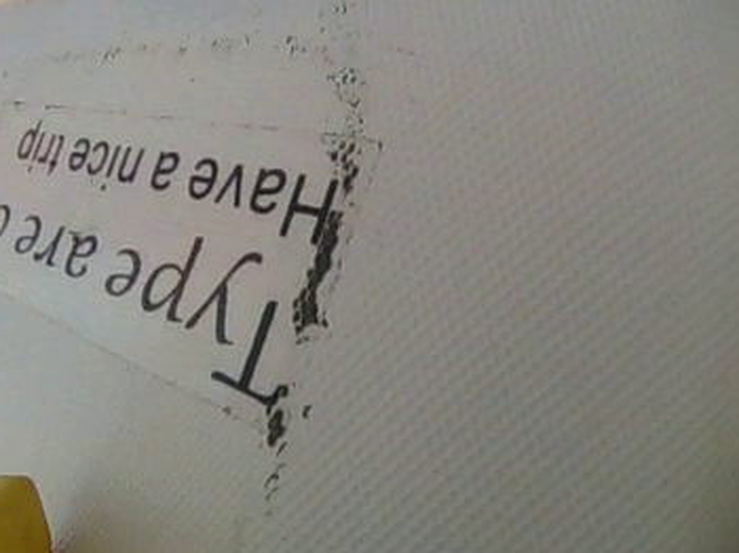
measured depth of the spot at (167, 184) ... 114 millimetres
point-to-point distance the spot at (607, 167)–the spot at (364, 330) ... 31 millimetres
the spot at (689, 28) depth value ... 93 millimetres
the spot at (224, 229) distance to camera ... 103 millimetres
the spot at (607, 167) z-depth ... 86 millimetres
